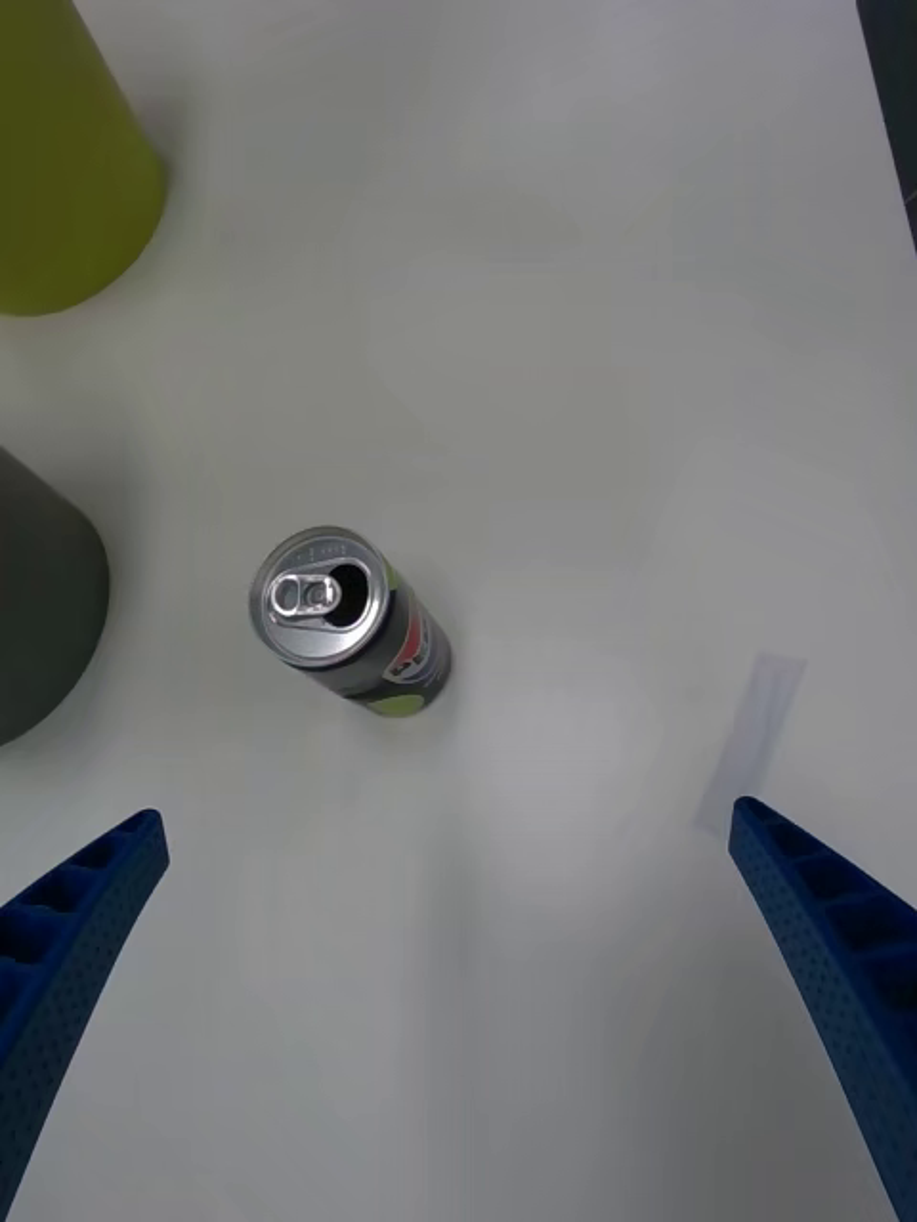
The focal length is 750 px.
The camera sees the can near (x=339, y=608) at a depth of 26 cm.
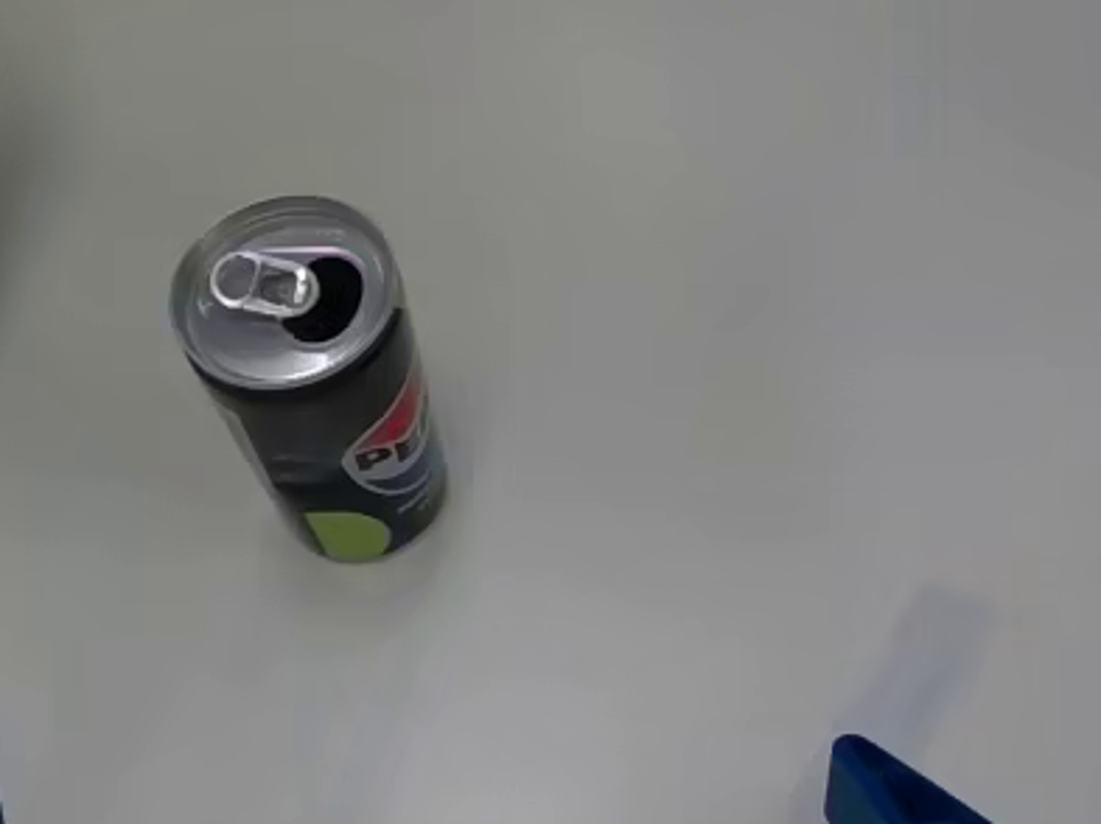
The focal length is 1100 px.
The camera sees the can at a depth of 24 cm.
